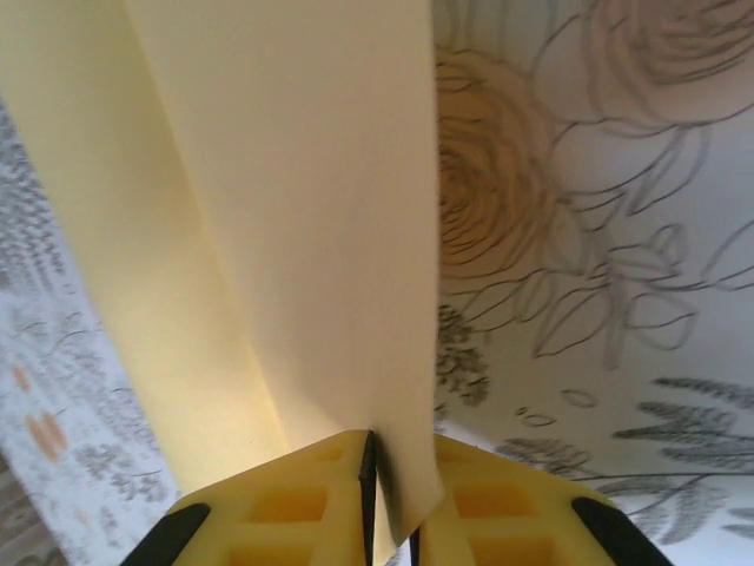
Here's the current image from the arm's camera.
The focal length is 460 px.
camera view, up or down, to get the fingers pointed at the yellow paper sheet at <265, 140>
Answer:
up
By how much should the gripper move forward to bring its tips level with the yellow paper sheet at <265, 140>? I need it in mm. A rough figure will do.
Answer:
approx. 38 millimeters
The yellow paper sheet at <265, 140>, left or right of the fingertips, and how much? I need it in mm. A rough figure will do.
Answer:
28 millimeters to the left
